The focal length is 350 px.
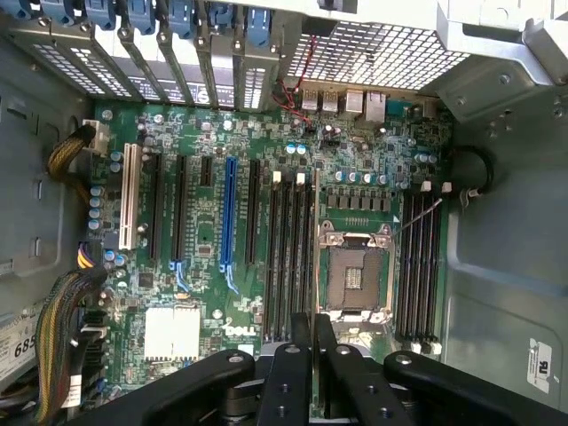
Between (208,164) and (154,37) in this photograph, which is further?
(208,164)

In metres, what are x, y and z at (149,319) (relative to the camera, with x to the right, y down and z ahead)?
(-0.112, 0.086, 0.292)

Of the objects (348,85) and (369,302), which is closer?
(348,85)

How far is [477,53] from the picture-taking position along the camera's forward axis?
18.9 centimetres

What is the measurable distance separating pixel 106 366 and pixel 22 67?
9.19 inches

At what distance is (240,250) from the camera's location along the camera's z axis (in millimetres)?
307

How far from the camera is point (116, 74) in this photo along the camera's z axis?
237 millimetres

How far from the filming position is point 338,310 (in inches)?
12.43

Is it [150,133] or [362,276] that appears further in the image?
[362,276]

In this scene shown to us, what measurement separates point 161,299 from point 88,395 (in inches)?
3.60

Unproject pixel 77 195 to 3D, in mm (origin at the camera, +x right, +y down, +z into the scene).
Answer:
(-168, -17, 283)

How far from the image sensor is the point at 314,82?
281 millimetres

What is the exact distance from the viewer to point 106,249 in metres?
0.290

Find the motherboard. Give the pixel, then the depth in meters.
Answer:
[356,152], 0.320 meters

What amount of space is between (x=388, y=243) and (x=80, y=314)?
27.3cm

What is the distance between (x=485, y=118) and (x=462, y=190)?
7.5 centimetres

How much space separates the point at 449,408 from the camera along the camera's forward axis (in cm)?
8.8

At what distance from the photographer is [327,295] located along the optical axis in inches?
12.41
